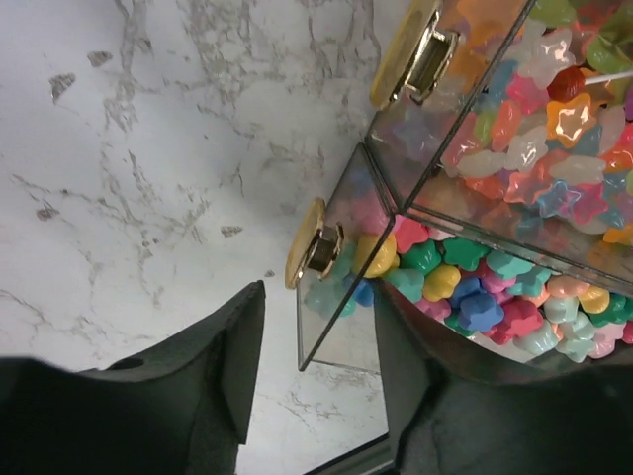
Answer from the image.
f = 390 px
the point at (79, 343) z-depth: 22.9 centimeters
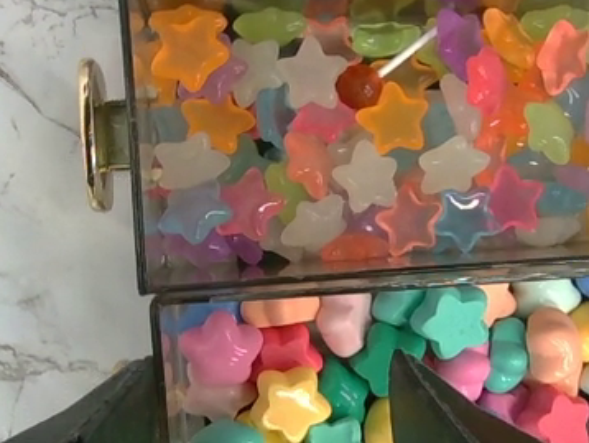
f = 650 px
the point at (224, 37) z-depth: 18.6 centimeters
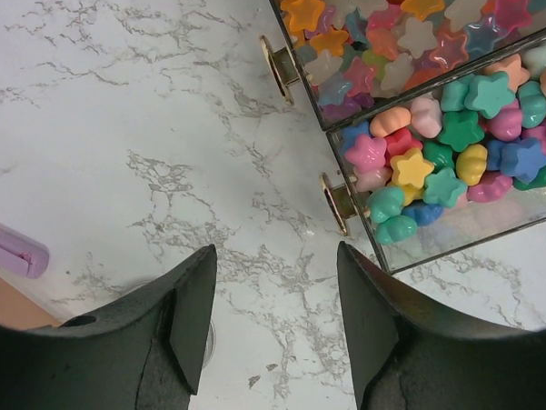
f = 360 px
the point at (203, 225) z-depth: 25.7 centimeters
